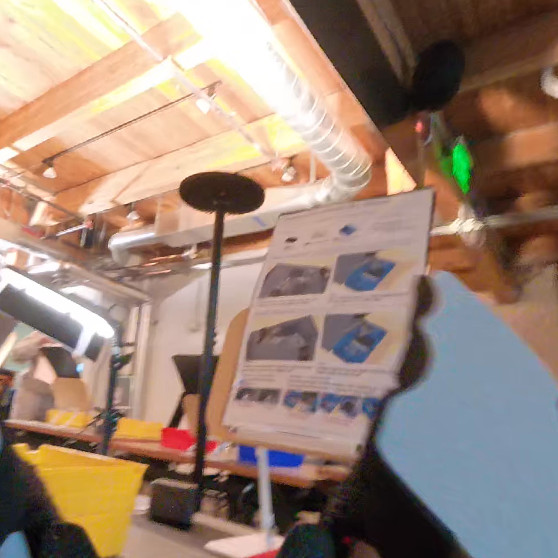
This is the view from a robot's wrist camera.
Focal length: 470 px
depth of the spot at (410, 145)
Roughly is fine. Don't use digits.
Ten feet
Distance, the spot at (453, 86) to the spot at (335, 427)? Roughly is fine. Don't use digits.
Nine feet
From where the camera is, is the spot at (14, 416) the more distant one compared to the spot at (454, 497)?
Yes
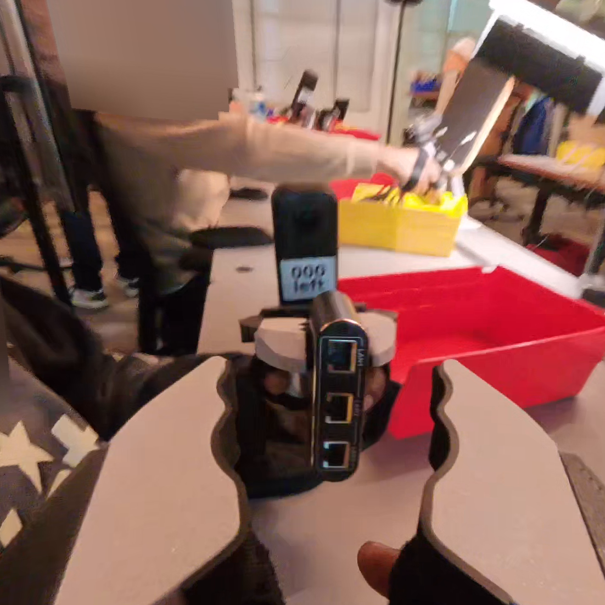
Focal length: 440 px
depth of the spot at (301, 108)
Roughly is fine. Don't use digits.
Seven feet
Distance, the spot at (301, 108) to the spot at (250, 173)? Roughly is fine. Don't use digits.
Four feet
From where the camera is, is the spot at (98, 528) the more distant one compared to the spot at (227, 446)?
No
